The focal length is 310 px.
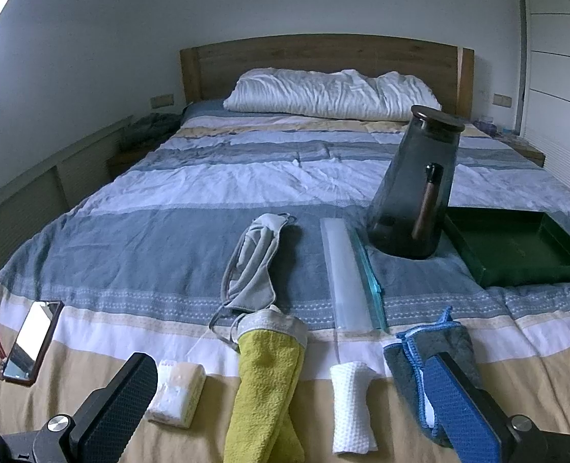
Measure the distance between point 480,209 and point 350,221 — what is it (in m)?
0.296

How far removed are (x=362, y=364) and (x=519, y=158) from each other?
4.120 feet

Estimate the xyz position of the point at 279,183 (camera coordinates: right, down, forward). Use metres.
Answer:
(-0.013, -0.123, 0.791)

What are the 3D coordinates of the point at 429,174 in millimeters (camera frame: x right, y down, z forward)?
(202, -85, 408)

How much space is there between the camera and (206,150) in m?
1.168

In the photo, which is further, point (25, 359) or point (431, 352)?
point (25, 359)

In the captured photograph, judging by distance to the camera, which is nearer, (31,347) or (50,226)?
(31,347)

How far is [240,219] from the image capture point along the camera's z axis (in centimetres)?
63.0

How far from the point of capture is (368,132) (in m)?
1.330

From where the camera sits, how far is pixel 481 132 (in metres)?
1.380

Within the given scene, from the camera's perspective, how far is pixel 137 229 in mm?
617

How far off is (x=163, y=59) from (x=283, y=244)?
74.43 inches

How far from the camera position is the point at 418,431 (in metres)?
0.241

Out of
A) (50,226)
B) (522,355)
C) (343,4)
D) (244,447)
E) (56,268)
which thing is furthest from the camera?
(343,4)

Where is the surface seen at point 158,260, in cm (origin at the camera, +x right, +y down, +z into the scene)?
(-21.9, 4.7, 51.4)

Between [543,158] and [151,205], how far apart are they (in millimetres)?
2262

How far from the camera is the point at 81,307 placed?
0.411m

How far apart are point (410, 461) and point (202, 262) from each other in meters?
0.415

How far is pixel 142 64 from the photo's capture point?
178.0 cm

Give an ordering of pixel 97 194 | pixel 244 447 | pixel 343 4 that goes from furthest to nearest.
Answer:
pixel 343 4 → pixel 97 194 → pixel 244 447

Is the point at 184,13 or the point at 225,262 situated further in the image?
the point at 184,13

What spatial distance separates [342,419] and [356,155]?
87.6 cm

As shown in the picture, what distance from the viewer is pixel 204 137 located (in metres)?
1.379
